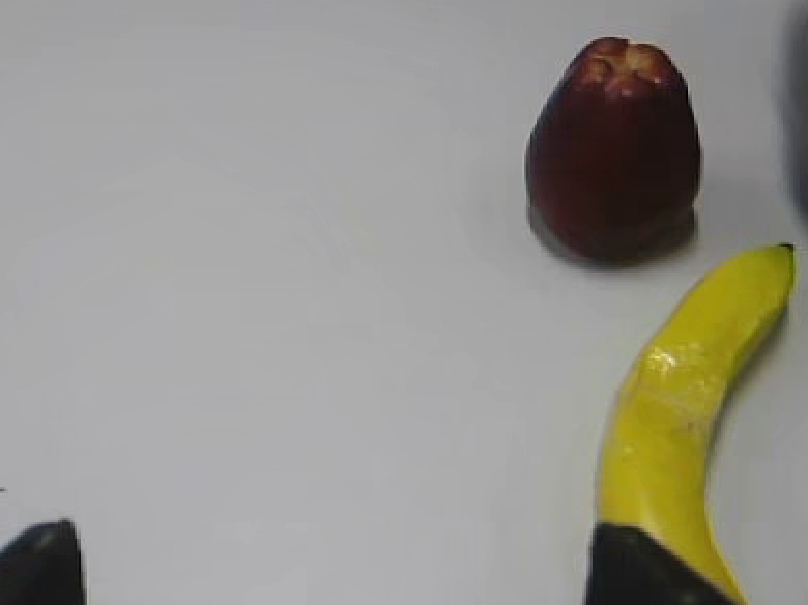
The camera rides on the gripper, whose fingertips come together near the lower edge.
left or right from the gripper to the apple	Right.
the yellow banana left/right of gripper	Right.
the apple distance along gripper axis	30.5 centimeters.
